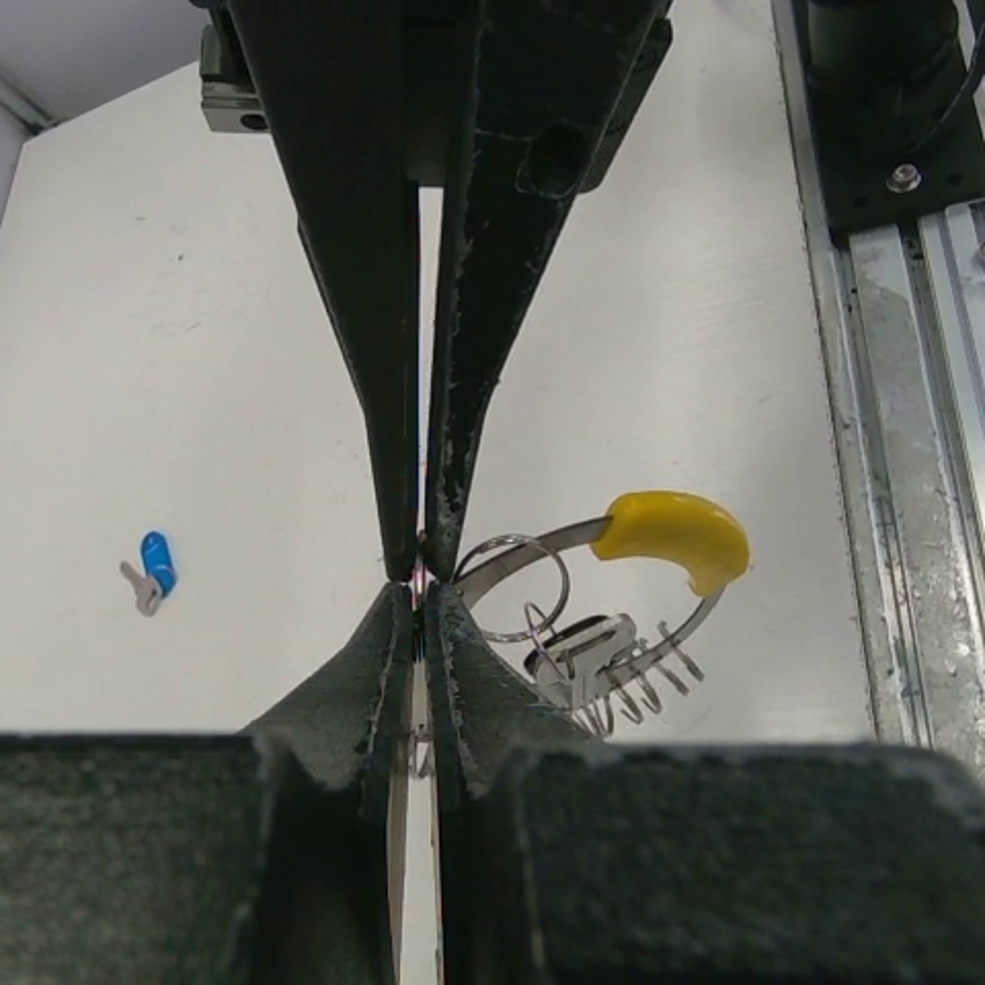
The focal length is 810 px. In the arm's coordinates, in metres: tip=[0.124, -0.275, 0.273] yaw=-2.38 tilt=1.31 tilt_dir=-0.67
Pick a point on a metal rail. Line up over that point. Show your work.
Metal rail: at (918, 514)
Where the gripper would land: (687, 740)
Error right in the picture ≈ 0.108 m
Error up in the picture ≈ 0.090 m
Picture right, in the arm's axes = (cos(yaw), sin(yaw)) = (cos(-2.38), sin(-2.38)) = (-0.724, -0.690)
Picture up, in the arm's axes = (-sin(yaw), cos(yaw)) = (0.690, -0.724)
Move = error right · picture right + error up · picture up = 0.108 · (-0.724, -0.690) + 0.090 · (0.690, -0.724) = (-0.016, -0.140) m
New position = tip + move = (0.124, -0.275) + (-0.016, -0.140) = (0.108, -0.415) m
Length of the move = √((-0.016)² + (-0.140)²) = 0.141 m
Lined up before moving (within 0.02 m)? 0.141 ≥ 0.02, so no
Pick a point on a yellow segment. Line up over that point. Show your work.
Yellow segment: at (674, 538)
Where the gripper would land: (687, 740)
Error right in the picture ≈ 0.038 m
Error up in the picture ≈ 0.021 m
Picture right, in the arm's axes = (cos(yaw), sin(yaw)) = (cos(-2.38), sin(-2.38)) = (-0.724, -0.690)
Picture up, in the arm's axes = (-sin(yaw), cos(yaw)) = (0.690, -0.724)
Move = error right · picture right + error up · picture up = 0.038 · (-0.724, -0.690) + 0.021 · (0.690, -0.724) = (-0.013, -0.041) m
New position = tip + move = (0.124, -0.275) + (-0.013, -0.041) = (0.111, -0.316) m
Length of the move = √((-0.013)² + (-0.041)²) = 0.043 m
Lined up before moving (within 0.02 m)? 0.043 ≥ 0.02, so no
